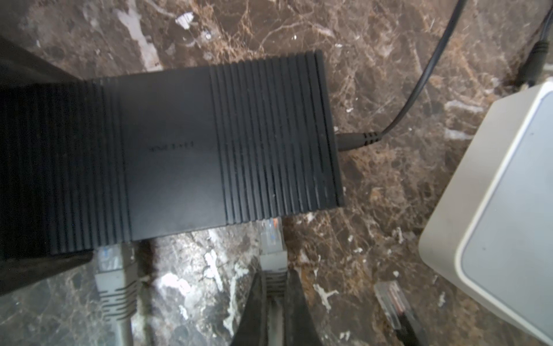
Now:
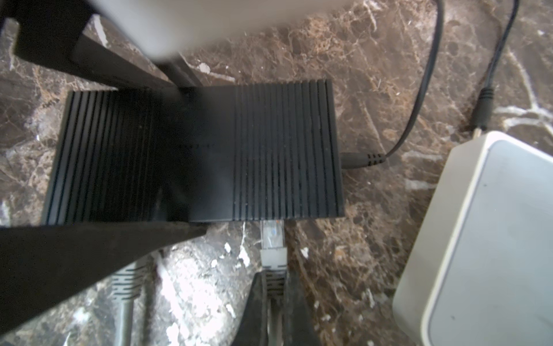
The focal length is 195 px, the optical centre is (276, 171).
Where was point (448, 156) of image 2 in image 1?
[489, 110]
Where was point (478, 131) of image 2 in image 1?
[525, 86]
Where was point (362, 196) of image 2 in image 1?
[402, 141]
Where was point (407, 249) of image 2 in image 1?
[438, 194]
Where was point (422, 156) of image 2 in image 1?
[464, 107]
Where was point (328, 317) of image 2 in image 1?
[360, 250]
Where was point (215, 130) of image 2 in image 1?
moved
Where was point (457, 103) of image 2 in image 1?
[506, 55]
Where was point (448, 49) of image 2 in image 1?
out of view
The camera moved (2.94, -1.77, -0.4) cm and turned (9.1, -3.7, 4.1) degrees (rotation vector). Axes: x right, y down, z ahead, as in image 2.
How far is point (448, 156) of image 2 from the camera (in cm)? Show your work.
In image 1: (489, 110)
Lens distortion: small
With the camera's turn undone = (489, 110) rotated by (-9.1, 3.7, -4.1) degrees = (504, 124)
Disparity in x = 504 - 448 = 56 px
Pixels from centre = 504 - 276 = 228 px
Depth = (focal length × move right - pixels from centre × move ahead) / disparity = (195 × 2.94 - 228 × (-0.4)) / 56 = (573.3 - (-91.2)) / 56 = 664.5 / 56 = 11.9 cm
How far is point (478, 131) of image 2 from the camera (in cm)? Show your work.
In image 1: (525, 86)
Lens distortion: small
With the camera's turn undone = (525, 86) rotated by (-9.1, 3.7, -4.1) degrees = (537, 97)
Disparity in x = 537 - 478 = 59 px
Pixels from centre = 537 - 276 = 261 px
Depth = (focal length × move right - pixels from centre × move ahead) / disparity = (195 × 2.94 - 261 × (-0.4)) / 59 = (573.3 - (-104.4)) / 59 = 677.7 / 59 = 11.5 cm
